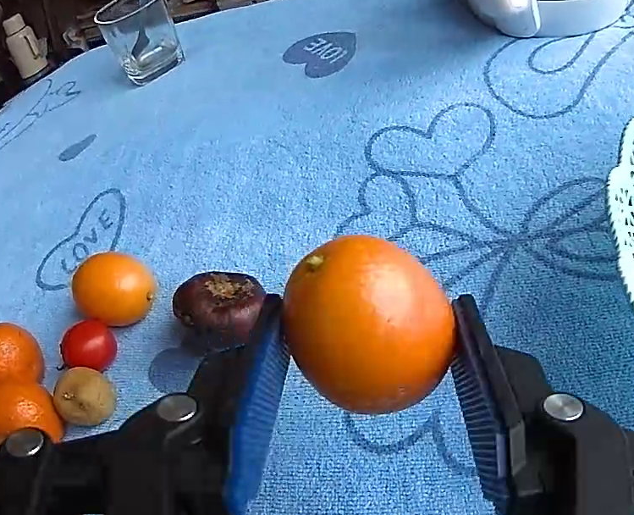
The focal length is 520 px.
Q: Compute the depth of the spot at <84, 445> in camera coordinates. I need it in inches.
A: 3.1
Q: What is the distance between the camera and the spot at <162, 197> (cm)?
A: 32.0
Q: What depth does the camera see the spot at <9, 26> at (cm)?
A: 163.0
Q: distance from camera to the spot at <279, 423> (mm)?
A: 200
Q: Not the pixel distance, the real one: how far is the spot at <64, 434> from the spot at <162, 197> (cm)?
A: 16.2
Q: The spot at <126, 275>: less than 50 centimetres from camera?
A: Yes
